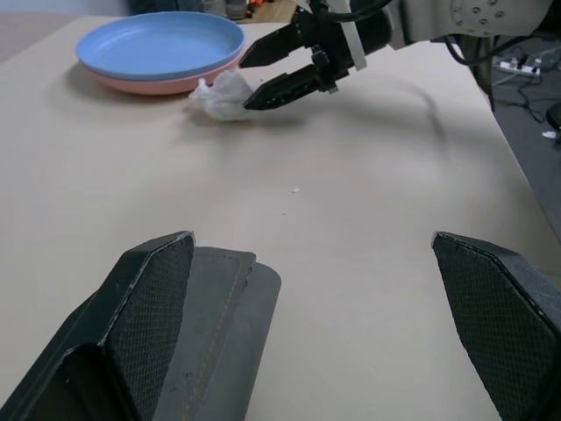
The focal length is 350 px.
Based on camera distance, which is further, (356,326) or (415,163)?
(415,163)

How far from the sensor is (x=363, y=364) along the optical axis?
181 mm

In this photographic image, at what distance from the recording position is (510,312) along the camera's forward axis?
6.7 centimetres

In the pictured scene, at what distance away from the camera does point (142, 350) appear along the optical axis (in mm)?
67

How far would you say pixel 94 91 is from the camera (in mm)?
391

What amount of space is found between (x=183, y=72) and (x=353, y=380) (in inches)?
12.48

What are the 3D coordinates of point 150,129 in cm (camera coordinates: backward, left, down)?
(-33.7, 12.8, -8.2)

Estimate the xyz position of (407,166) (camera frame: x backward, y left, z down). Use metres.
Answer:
(-0.295, -0.108, -0.040)

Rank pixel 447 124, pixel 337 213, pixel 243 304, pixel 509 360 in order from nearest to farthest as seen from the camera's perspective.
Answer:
pixel 509 360 → pixel 243 304 → pixel 337 213 → pixel 447 124

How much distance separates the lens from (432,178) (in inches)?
11.20

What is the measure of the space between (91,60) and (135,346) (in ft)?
1.45

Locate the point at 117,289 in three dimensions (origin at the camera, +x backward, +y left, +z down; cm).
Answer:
(-6.6, 3.1, 1.5)

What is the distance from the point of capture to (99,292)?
0.217 ft

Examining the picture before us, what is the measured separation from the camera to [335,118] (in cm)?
34.6

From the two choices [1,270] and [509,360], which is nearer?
[509,360]

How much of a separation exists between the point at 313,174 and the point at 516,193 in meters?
0.16

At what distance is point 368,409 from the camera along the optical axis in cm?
16.6

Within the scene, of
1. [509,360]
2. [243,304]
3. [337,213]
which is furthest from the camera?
[337,213]

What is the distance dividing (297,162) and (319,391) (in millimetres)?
184

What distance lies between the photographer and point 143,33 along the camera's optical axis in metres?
0.48

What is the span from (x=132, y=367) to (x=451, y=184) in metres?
0.28

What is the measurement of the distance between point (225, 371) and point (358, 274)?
10.2 centimetres

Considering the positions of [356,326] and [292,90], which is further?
[292,90]
